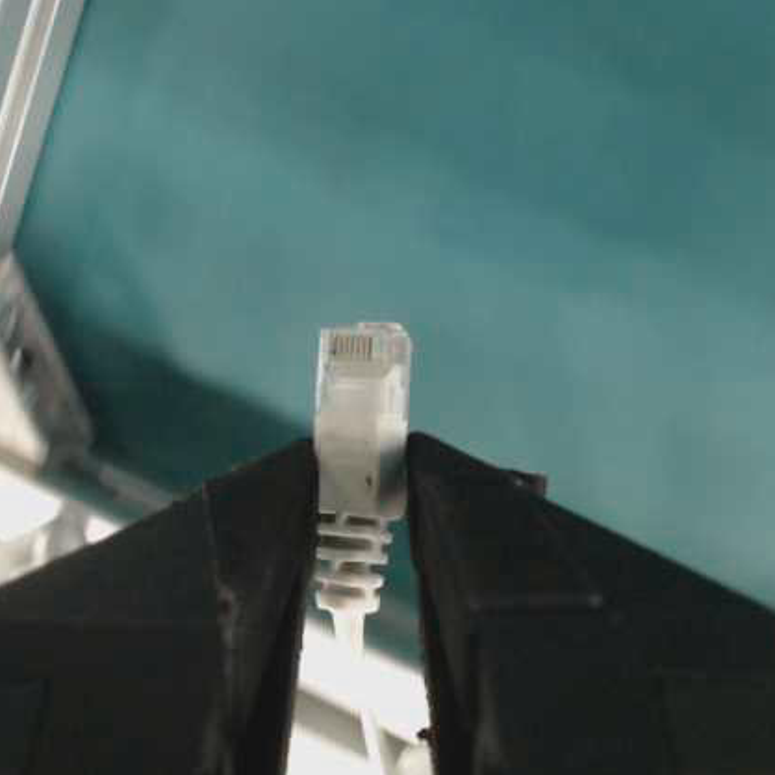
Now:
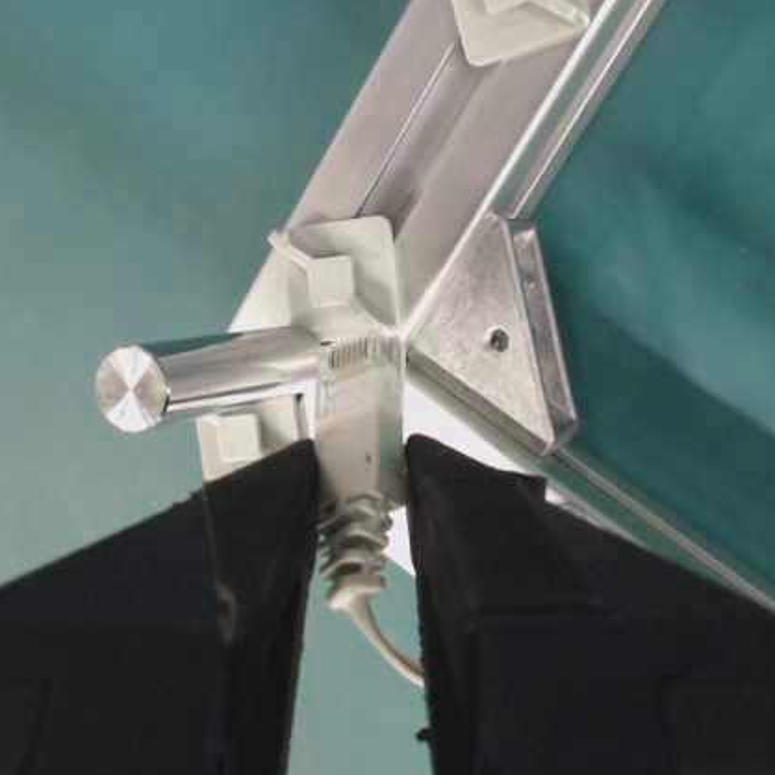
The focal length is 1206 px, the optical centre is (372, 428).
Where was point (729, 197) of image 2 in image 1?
[175, 199]
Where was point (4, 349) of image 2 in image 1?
out of view
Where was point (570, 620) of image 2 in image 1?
on the gripper
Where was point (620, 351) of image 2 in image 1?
[120, 356]
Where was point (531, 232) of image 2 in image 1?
[7, 264]
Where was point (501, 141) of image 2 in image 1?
out of view
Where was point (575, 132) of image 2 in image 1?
[24, 166]
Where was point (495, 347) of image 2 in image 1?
out of view
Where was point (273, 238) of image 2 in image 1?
out of view
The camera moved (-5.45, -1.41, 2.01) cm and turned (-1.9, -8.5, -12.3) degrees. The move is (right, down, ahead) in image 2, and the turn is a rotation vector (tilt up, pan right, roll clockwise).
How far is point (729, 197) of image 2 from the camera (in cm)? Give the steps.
Match in image 1: (175, 199)
Lens distortion: small
With the camera's turn undone = (175, 199) rotated by (1.9, 8.5, 12.3) degrees = (411, 142)
Parallax in x = 411 - 729 = -318 px
Pixels from centre = 411 - 372 = 39 px
Depth = (focal length * move right - pixels from centre * move ahead) / parallax = (1206 * (-5.45) - 39 * 2.01) / (-318) = (-6572.7 - 78.39) / (-318) = -6651.09 / (-318) = 20.9 cm
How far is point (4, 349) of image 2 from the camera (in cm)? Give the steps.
Match in image 1: out of view, so can't triangulate
Depth by eye: about 28.2 cm
